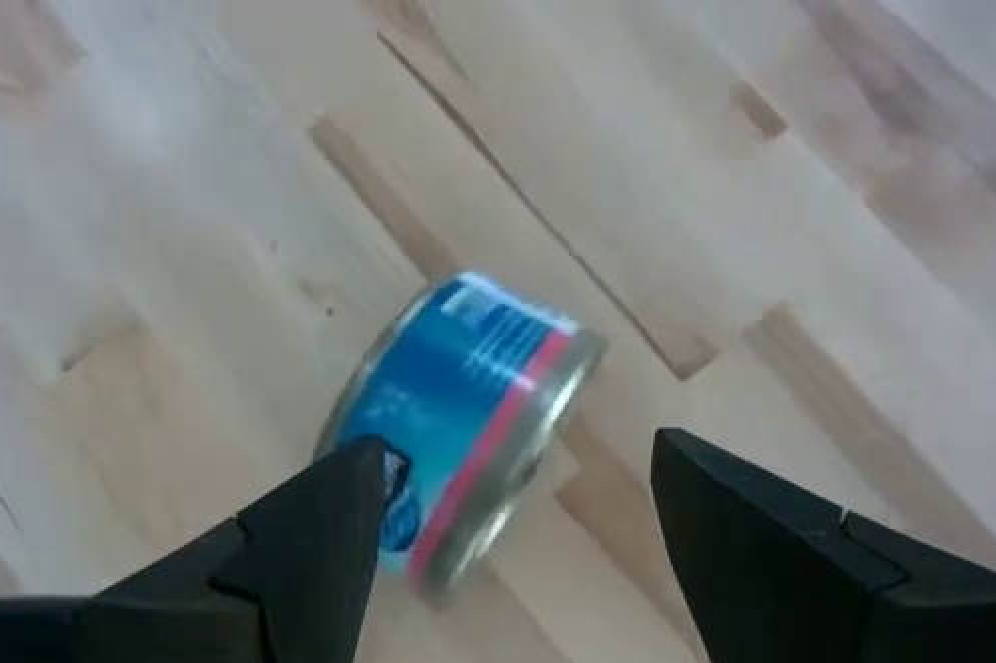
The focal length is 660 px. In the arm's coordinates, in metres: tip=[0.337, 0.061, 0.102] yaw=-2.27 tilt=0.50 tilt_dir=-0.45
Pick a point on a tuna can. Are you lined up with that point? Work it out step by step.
Tuna can: at (475, 369)
Going straight down, the gripper lands at: (538, 461)
Error right in the picture ≈ -0.014 m
Error up in the picture ≈ 0.020 m
Picture right, in the arm's axes = (cos(yaw), sin(yaw)) = (cos(-2.27), sin(-2.27)) = (-0.644, -0.765)
Picture up, in the arm's axes = (-sin(yaw), cos(yaw)) = (0.765, -0.644)
Move = error right · picture right + error up · picture up = -0.014 · (-0.644, -0.765) + 0.020 · (0.765, -0.644) = (0.024, -0.002) m
New position = tip + move = (0.337, 0.061) + (0.024, -0.002) = (0.361, 0.059) m
Distance to move = √(0.024² + (-0.002)²) = 0.024 m
Lined up (within 0.02 m)? 0.024 ≥ 0.02, so no
